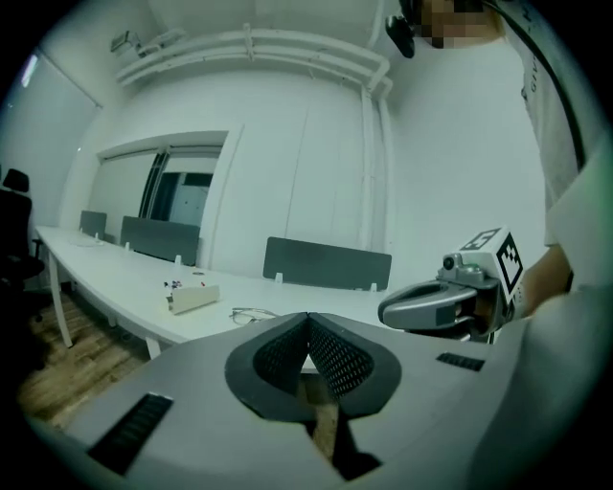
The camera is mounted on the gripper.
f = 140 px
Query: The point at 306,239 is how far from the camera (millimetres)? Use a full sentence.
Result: The estimated depth of the point at 306,239 from the camera is 962 millimetres.
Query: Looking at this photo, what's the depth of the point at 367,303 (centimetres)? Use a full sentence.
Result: Seen from the camera, the point at 367,303 lies at a depth of 62.4 centimetres.
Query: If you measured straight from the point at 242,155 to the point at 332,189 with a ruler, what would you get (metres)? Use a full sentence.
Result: The segment joining the point at 242,155 and the point at 332,189 has a length of 0.710 metres.
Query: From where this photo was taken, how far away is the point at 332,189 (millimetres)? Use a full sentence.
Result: Relative to the camera, the point at 332,189 sits at a depth of 1003 millimetres.
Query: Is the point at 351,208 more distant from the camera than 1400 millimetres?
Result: no
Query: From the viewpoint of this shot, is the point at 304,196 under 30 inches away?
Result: no
